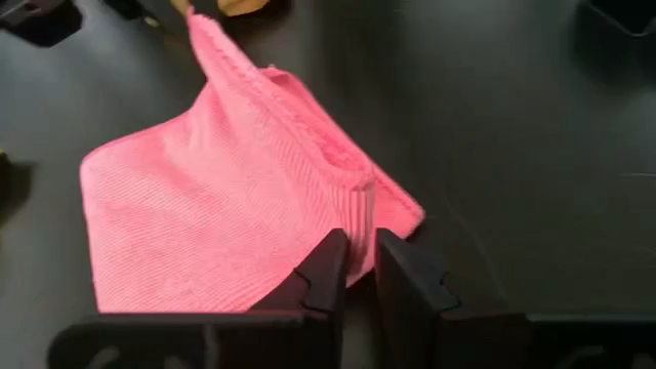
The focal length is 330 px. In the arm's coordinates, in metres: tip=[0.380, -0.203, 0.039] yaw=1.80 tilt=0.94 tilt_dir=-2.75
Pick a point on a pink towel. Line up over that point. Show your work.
Pink towel: at (219, 191)
Going straight down, the gripper lands at: (365, 256)
Error right in the picture ≈ -0.071 m
Error up in the picture ≈ 0.043 m
Picture right, in the arm's axes = (cos(yaw), sin(yaw)) = (cos(1.80), sin(1.80)) = (-0.227, 0.974)
Picture up, in the arm's axes = (-sin(yaw), cos(yaw)) = (-0.974, -0.227)
Move = error right × picture right + error up × picture up = -0.071 × (-0.227, 0.974) + 0.043 × (-0.974, -0.227) = (-0.026, -0.079) m
Target = tip + move = (0.380, -0.203) + (-0.026, -0.079) = (0.354, -0.282) m
Length of the move = √((-0.026)² + (-0.079)²) = 0.083 m
Lined up before moving (within 0.02 m)? 0.083 ≥ 0.02, so no
